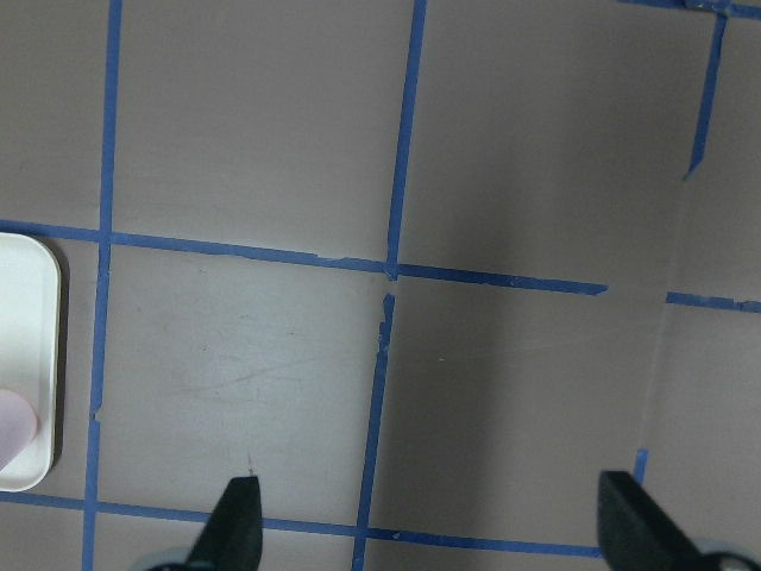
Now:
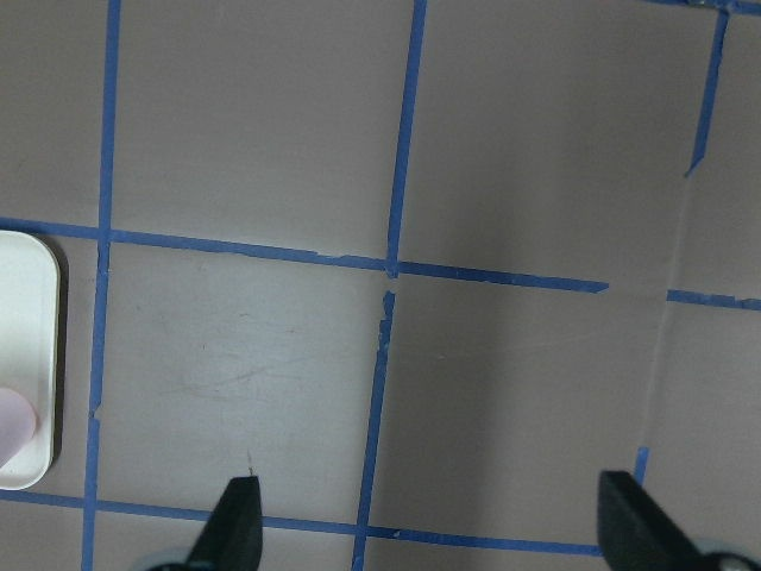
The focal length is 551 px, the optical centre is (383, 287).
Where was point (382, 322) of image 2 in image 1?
[382, 325]
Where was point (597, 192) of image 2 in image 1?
[596, 194]
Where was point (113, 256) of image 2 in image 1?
[114, 258]
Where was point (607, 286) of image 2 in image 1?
[606, 288]
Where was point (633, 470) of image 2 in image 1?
[632, 471]
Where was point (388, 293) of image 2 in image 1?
[388, 295]
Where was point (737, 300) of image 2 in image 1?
[736, 302]
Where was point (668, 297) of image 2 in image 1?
[667, 300]
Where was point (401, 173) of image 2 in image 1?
[400, 175]
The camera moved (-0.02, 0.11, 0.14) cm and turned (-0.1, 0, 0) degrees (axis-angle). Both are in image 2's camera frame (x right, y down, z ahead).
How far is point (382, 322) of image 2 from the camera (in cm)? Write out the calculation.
In image 1: (382, 325)
Lens distortion: small
Corrected for the turn = (382, 325) rotated by (0.1, 0, 0) degrees = (382, 324)
Disparity in y = 324 − 322 = 2 px, too small to triangulate
Estimated depth ≈ 47.2 cm
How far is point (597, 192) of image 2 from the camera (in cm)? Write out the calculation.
In image 1: (596, 194)
Lens distortion: small
Corrected for the turn = (596, 194) rotated by (0.1, 0, 0) degrees = (596, 193)
Disparity in x = 596 − 597 = -1 px, too small to triangulate
Estimated depth ≈ 46.2 cm
